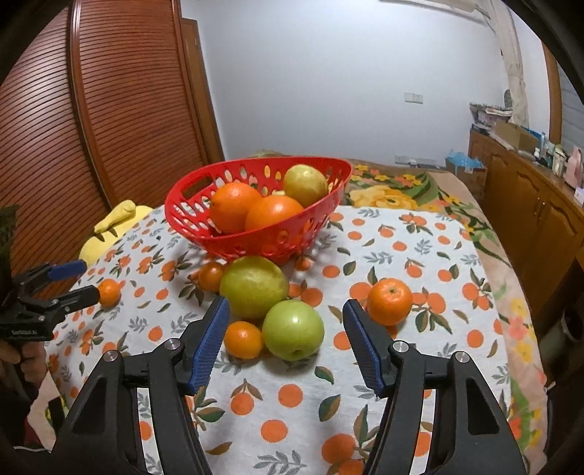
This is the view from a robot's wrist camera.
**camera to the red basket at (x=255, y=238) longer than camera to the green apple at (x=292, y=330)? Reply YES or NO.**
YES

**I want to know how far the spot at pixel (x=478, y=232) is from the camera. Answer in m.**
0.630 metres

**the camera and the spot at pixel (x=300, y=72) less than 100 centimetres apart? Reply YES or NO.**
NO

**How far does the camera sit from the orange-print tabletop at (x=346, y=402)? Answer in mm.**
142 millimetres

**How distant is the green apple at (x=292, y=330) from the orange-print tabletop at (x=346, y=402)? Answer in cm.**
7.8 centimetres

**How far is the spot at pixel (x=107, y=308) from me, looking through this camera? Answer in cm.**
25.2 centimetres

